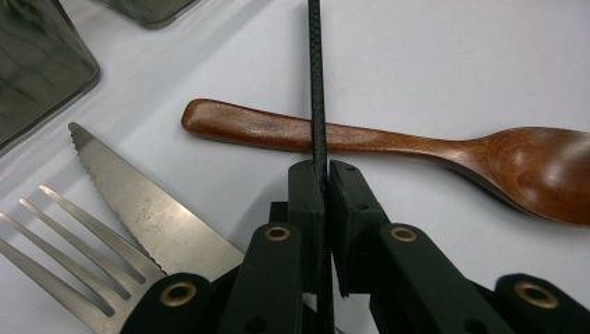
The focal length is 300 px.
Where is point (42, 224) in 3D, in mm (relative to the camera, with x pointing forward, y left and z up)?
(105, 88, -20)

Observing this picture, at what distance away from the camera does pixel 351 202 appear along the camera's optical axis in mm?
76

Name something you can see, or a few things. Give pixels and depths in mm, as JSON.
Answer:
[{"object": "wooden spoon", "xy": [430, 149], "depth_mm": 115}, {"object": "fork", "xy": [45, 279], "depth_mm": 97}, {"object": "serrated knife", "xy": [131, 202], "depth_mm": 105}, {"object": "thin black chopstick", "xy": [316, 84], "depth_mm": 115}]

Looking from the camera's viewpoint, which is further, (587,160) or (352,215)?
(587,160)

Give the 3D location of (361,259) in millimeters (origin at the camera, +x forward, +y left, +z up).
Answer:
(75, -16, -23)

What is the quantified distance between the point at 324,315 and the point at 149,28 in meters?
0.154

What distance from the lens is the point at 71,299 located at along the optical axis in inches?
3.73

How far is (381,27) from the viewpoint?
0.536 ft

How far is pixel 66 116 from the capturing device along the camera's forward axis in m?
0.125

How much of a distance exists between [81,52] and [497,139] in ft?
0.560

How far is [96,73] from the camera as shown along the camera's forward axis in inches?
5.19

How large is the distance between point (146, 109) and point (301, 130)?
6.8cm

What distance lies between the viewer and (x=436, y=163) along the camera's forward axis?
127 mm

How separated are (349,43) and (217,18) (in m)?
0.070

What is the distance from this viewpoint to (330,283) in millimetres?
82

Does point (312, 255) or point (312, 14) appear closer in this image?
point (312, 255)

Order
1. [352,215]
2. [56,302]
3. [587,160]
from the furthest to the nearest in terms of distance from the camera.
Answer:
1. [587,160]
2. [56,302]
3. [352,215]

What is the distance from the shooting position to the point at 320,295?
0.081 metres
